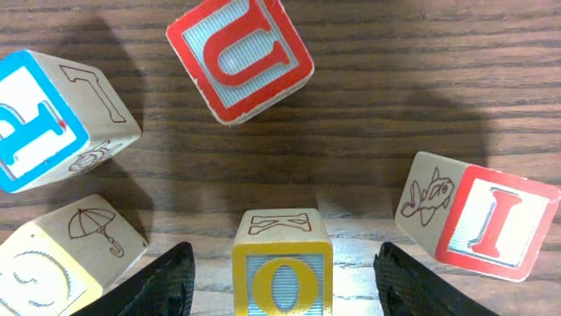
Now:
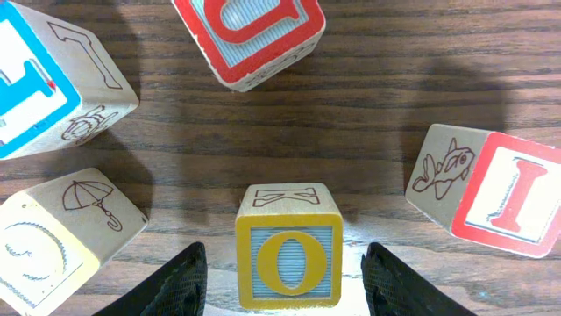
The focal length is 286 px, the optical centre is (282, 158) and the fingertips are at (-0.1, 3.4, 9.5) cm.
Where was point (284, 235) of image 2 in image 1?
[277, 261]
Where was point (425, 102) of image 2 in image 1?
[411, 131]
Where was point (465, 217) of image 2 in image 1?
[448, 243]
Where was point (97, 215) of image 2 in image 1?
[100, 242]
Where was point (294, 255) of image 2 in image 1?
[288, 281]
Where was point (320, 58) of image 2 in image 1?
[311, 91]
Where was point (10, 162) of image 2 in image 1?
[19, 193]
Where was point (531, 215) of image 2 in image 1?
[509, 241]
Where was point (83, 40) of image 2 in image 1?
[91, 79]
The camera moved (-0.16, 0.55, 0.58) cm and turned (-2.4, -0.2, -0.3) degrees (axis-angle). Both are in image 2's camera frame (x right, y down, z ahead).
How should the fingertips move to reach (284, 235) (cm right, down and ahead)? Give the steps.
Same point in image 1: (277, 261)
Lens distortion: small
With the camera's turn undone = (277, 261) rotated by (2.4, 0.2, 0.3) degrees = (278, 248)
Disparity in y = 248 − 235 = 13 px
Pixels from centre = 248 − 158 = 90 px
Depth = (focal length × move down − pixels from centre × move ahead) ÷ disparity = (286 × 0.55 − 90 × 0.58) ÷ 13 = (157.3 − 52.2) ÷ 13 = 105.1 ÷ 13 = 8.1 cm
Right of the camera = (x − centre x) × depth ÷ focal length = (284 − 282) × 8.1 ÷ 286 = 0.1 cm
Down from the camera = (y − centre y) × depth ÷ focal length = (235 − 158) × 8.1 ÷ 286 = 2.2 cm
Offset = (right, down, depth) − fingertips = (0.1, 2.2, 8.1) − (-0.1, 3.4, 9.5) = (0.2, -1.2, -1.4) cm
Would the fingertips close on that exact spot? maybe
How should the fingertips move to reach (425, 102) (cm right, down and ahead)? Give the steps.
Same point in image 1: (411, 131)
Lens distortion: small
With the camera's turn undone = (411, 131) rotated by (2.4, 0.2, 0.3) degrees = (413, 119)
Disparity in y = 119 − 102 = 17 px
Pixels from centre = 119 − 158 = -39 px
Depth = (focal length × move down − pixels from centre × move ahead) ÷ disparity = (286 × 0.55 − (-39) × 0.58) ÷ 17 = (157.3 − (-22.62)) ÷ 17 = 179.92 ÷ 17 = 10.6 cm
Right of the camera = (x − centre x) × depth ÷ focal length = (425 − 282) × 10.6 ÷ 286 = 5.3 cm
Down from the camera = (y − centre y) × depth ÷ focal length = (102 − 158) × 10.6 ÷ 286 = -2.1 cm
Offset = (right, down, depth) − fingertips = (5.3, -2.1, 10.6) − (-0.1, 3.4, 9.5) = (5.4, -5.5, 1.1) cm
Would the fingertips close on that exact spot? no
